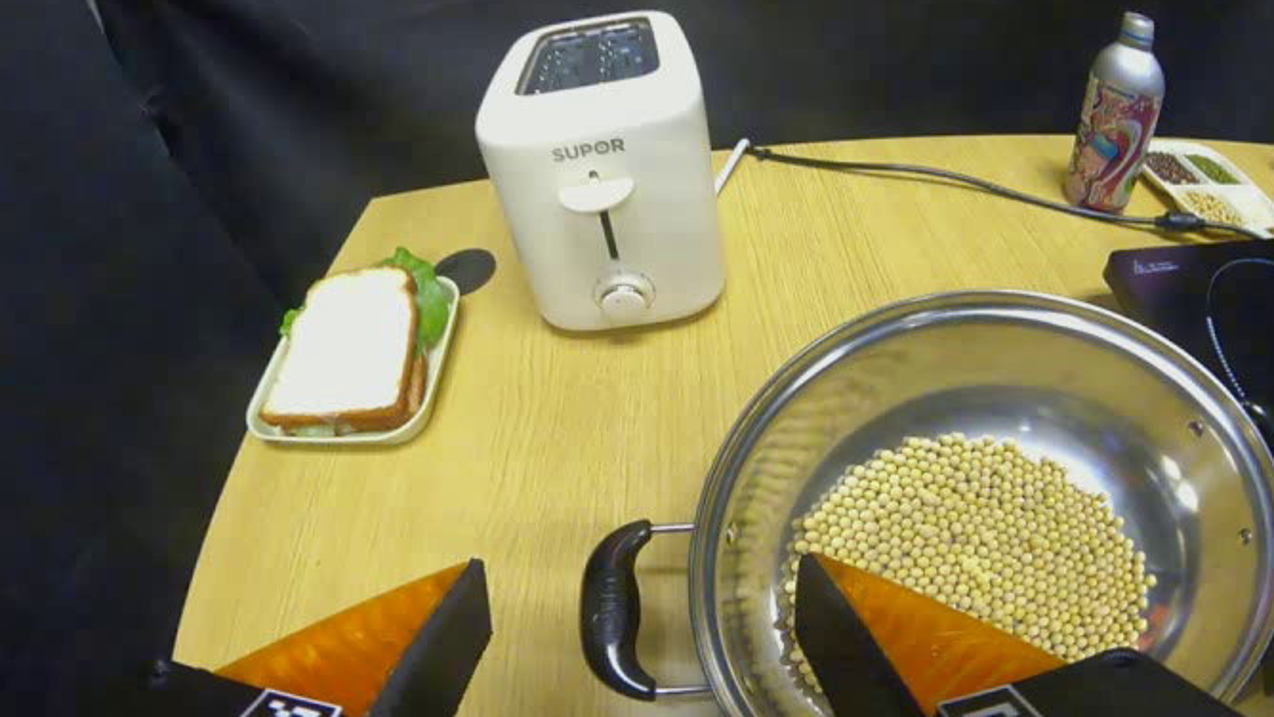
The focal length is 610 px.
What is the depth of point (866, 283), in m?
0.37
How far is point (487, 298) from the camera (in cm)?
41.4
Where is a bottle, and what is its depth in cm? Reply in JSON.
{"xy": [1126, 77], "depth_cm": 29.5}
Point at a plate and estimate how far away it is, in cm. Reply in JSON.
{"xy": [262, 430], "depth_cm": 32.7}
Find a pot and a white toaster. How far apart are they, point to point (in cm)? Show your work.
Pot: pixel (983, 363), depth ≈ 25.9 cm
White toaster: pixel (592, 111), depth ≈ 27.8 cm
Gap in the image plane ≈ 23.1 cm
Depth gap = 27.8 - 25.9 = 1.9 cm
Total distance = √(gap in the image plane² + depth gap²) = √(23.1² + 1.9²) = 23.2 cm
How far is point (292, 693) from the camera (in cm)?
7.0
